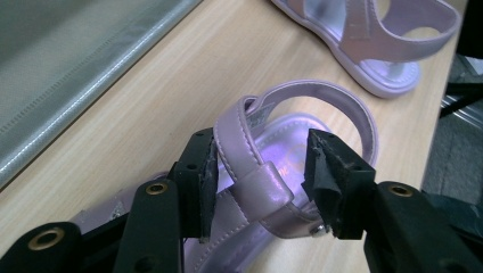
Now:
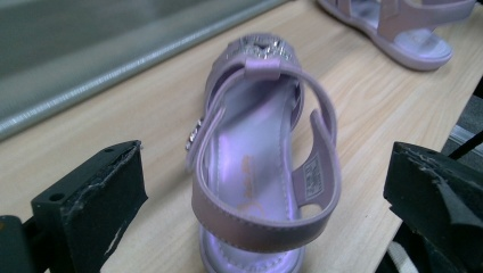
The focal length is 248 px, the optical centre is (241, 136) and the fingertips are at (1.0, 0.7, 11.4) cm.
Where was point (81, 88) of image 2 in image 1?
out of view
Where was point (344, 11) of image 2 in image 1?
[297, 11]
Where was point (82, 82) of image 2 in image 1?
out of view
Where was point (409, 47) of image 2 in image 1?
[377, 71]
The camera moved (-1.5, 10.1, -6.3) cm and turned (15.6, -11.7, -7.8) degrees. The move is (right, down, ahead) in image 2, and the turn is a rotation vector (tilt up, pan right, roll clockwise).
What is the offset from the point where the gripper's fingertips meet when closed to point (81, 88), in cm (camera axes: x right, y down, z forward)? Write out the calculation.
Same point in image 1: out of view, so can't triangulate
Depth ~ 18.6 cm
Right of the camera = (x - centre x) * depth / focal length = (81 - 241) * 18.6 / 248 = -12.0 cm
Down from the camera = (y - centre y) * depth / focal length = (88 - 136) * 18.6 / 248 = -3.6 cm
Offset = (right, down, depth) - fingertips = (-12.0, -3.6, 18.6) - (1.0, 0.7, 11.4) = (-13.0, -4.3, 7.2) cm
If I closed now, would that point be between the fingertips? no
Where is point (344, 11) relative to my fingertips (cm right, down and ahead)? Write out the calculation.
Same point in image 1: (297, 11)
Lens distortion: small
Corrected for the turn = (297, 11) rotated by (-15.6, 11.7, 7.8) degrees = (358, 93)
Shift in y = 93 - 11 = 82 px
Pixels from centre = 93 - 136 = -43 px
Depth = (focal length * move down - pixels from centre * move ahead) / shift = (248 * 10.1 - (-43) * (-6.3)) / 82 = (2504.8 - 270.9) / 82 = 2233.9 / 82 = 27.2 cm
Right of the camera = (x - centre x) * depth / focal length = (344 - 241) * 27.2 / 248 = 11.3 cm
Down from the camera = (y - centre y) * depth / focal length = (11 - 136) * 27.2 / 248 = -13.7 cm
Offset = (right, down, depth) - fingertips = (11.3, -13.7, 27.2) - (1.0, 0.7, 11.4) = (10.3, -14.4, 15.8) cm
If I closed now, would that point be between the fingertips? no
